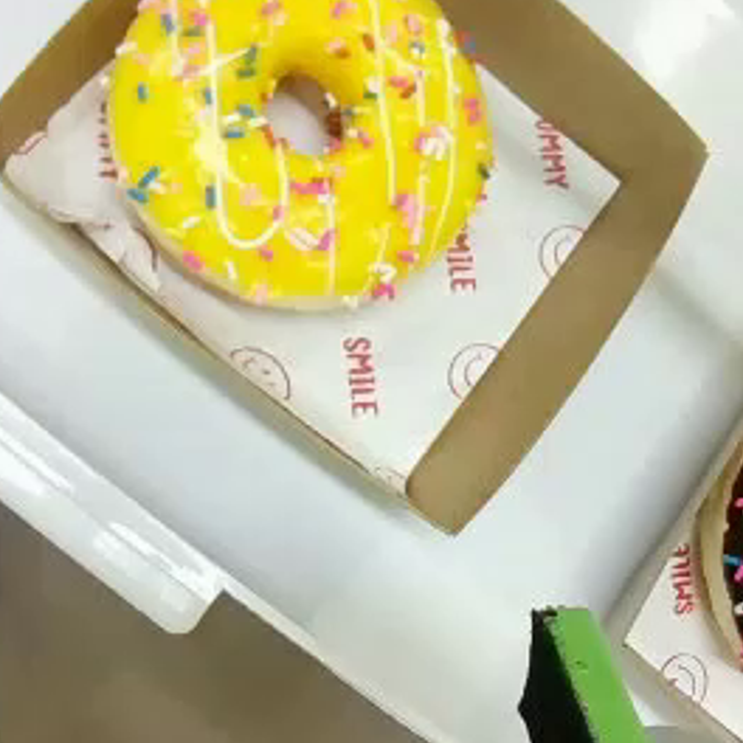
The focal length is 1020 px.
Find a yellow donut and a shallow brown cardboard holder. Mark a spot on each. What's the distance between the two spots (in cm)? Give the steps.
Yellow donut: at (282, 226), depth ≈ 22.3 cm
Shallow brown cardboard holder: at (538, 49), depth ≈ 26.6 cm
Offset in the image plane ≈ 8.6 cm
Depth offset = 26.6 - 22.3 = 4.3 cm
Straight-line distance = √(offset in the image plane² + depth offset²) = √(8.6² + 4.3²) = 9.6 cm
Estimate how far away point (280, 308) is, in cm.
25.1
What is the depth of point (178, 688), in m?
0.239
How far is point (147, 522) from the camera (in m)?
0.219
